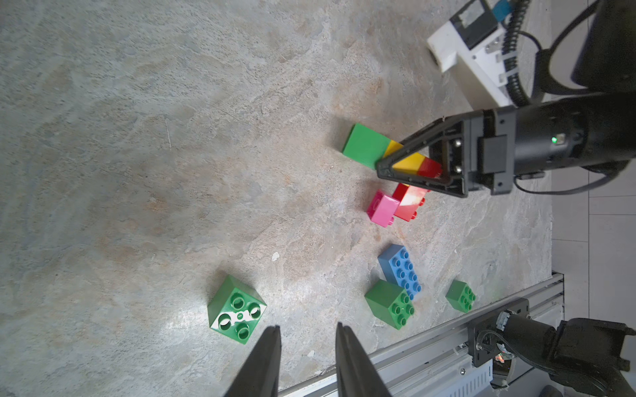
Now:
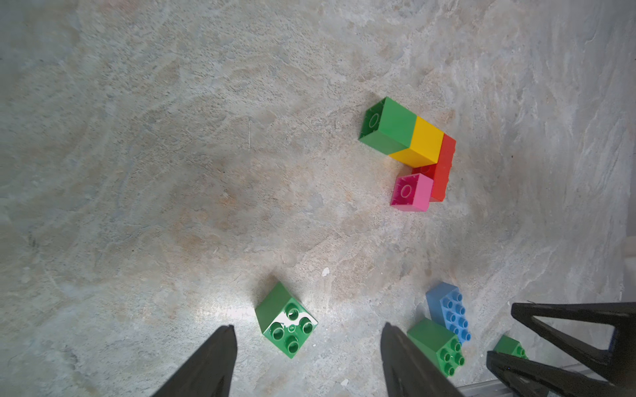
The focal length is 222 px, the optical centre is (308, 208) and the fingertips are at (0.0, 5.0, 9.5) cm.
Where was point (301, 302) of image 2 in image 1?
[253, 290]
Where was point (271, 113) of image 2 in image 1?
[189, 108]
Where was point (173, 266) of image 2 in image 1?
[107, 282]
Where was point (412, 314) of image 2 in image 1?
[367, 278]
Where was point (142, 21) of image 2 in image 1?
[11, 23]
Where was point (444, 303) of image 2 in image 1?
[393, 262]
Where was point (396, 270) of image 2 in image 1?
[346, 241]
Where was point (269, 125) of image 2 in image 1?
[188, 120]
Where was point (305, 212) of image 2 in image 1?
[244, 202]
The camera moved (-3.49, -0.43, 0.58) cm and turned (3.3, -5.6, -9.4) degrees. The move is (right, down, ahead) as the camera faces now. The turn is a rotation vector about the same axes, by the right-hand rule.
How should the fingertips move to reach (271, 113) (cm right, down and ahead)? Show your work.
Match in image 1: (189, 108)
Lens distortion: small
Without the rotation = (189, 108) rotated by (-3.3, 5.6, 9.4) degrees = (233, 112)
Shift in x = 233 - 271 = -38 px
Pixels from centre = 233 - 308 = -75 px
Depth = (focal length * move right - pixels from centre * move ahead) / shift = (222 * (-3.49) - (-75) * 0.58) / (-38) = (-774.78 - (-43.5)) / (-38) = -731.28 / (-38) = 19.2 cm
Right of the camera: about -3.3 cm
Down from the camera: about -7.7 cm
From the fingertips = (right, down, depth) - fingertips = (-3.3, -7.7, 19.2) - (0.0, 5.0, 9.5) = (-3.3, -12.7, 9.7) cm
Between the fingers? no
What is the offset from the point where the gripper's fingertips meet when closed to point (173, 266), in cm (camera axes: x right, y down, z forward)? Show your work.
Match in image 1: (107, 282)
Lens distortion: small
Without the rotation = (107, 282) rotated by (-3.3, 5.6, 9.4) degrees = (131, 260)
Shift in x = 131 - 173 = -42 px
Pixels from centre = 131 - 308 = -177 px
Depth = (focal length * move right - pixels from centre * move ahead) / shift = (222 * (-3.49) - (-177) * 0.58) / (-42) = (-774.78 - (-102.66)) / (-42) = -672.12 / (-42) = 16.0 cm
Right of the camera: about -9.8 cm
Down from the camera: about 3.9 cm
From the fingertips = (right, down, depth) - fingertips = (-9.8, 3.9, 16.0) - (0.0, 5.0, 9.5) = (-9.8, -1.1, 6.5) cm
Between the fingers? no
